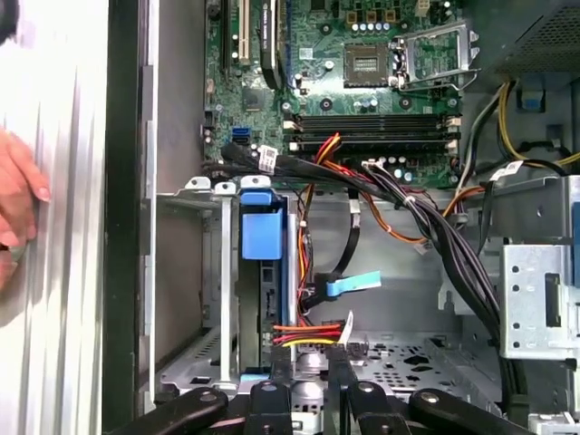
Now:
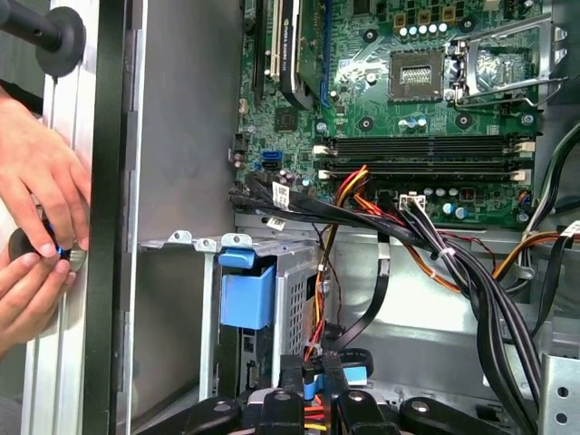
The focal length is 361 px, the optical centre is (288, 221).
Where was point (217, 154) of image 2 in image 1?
[189, 129]
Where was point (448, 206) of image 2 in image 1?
[398, 171]
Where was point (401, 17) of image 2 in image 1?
[352, 15]
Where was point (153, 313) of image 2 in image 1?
hidden
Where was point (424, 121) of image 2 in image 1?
[375, 102]
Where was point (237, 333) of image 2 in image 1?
[257, 266]
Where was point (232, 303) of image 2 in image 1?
[252, 238]
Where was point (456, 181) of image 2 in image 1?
[403, 151]
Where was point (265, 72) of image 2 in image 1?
[233, 55]
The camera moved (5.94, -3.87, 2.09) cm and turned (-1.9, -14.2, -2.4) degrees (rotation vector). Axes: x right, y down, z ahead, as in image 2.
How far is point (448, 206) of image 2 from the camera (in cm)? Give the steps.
Same point in image 1: (398, 171)
Lens distortion: small
Without the rotation = (398, 171) rotated by (1.9, 14.2, 2.4) degrees = (510, 159)
Parallax in x = 510 - 448 = 62 px
Pixels from centre = 510 - 288 = 222 px
Depth = (focal length * move right - pixels from centre * move ahead) / parallax = (361 * 5.94 - 222 * 2.09) / 62 = (2144.34 - 463.98) / 62 = 1680.36 / 62 = 27.1 cm
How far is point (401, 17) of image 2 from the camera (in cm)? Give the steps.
Same point in image 1: (352, 15)
Lens distortion: small
Without the rotation = (352, 15) rotated by (1.9, 14.2, 2.4) degrees = (463, -14)
Parallax in x = 463 - 401 = 62 px
Pixels from centre = 463 - 288 = 175 px
Depth = (focal length * move right - pixels from centre * move ahead) / parallax = (361 * 5.94 - 175 * 2.09) / 62 = (2144.34 - 365.75) / 62 = 1778.59 / 62 = 28.7 cm
